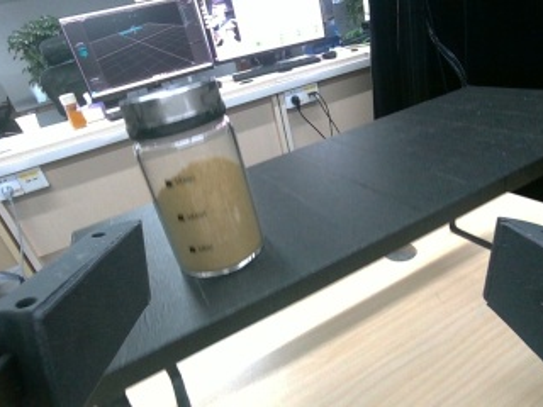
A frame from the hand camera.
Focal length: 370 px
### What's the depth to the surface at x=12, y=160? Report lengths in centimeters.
~137.6 centimeters

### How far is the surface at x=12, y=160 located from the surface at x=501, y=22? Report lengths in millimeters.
~1768 millimeters

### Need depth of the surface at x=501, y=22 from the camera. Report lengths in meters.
~1.162 meters

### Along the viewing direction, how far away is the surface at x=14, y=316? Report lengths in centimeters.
~5.8 centimeters

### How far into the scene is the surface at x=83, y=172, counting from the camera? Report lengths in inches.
~58.1 inches

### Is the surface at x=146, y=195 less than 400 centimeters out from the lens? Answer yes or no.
yes

